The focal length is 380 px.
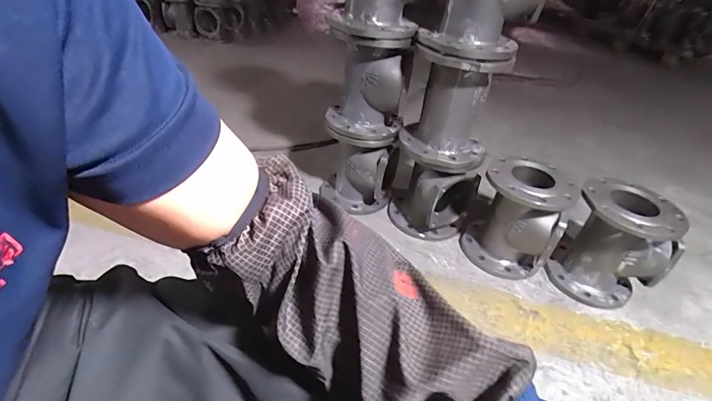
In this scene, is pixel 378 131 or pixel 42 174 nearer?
pixel 42 174

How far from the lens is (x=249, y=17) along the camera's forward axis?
2.232m

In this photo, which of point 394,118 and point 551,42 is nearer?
point 394,118

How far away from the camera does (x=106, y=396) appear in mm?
284

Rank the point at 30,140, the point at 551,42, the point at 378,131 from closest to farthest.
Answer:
1. the point at 30,140
2. the point at 378,131
3. the point at 551,42

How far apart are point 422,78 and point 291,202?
4.169 feet

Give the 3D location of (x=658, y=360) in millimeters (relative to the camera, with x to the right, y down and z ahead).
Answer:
(640, 339, 801)

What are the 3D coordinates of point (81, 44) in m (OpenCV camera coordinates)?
(-0.111, -0.063, 0.153)

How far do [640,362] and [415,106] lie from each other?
1035 mm

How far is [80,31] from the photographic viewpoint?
152 mm

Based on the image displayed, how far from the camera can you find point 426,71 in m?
1.350

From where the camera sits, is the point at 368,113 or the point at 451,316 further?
the point at 368,113

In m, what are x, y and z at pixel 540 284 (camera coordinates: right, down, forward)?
(0.460, 0.208, 0.940)

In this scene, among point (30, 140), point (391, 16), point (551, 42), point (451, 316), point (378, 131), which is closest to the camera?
point (30, 140)

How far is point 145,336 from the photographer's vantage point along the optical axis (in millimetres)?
295

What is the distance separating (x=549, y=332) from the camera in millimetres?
854

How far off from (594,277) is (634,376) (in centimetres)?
22.2

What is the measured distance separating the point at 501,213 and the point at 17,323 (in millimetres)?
869

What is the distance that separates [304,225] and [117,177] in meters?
0.110

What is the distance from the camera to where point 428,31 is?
77.4cm

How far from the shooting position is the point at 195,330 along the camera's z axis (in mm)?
293

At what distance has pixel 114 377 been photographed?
0.288 meters

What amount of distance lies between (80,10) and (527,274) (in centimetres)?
100.0
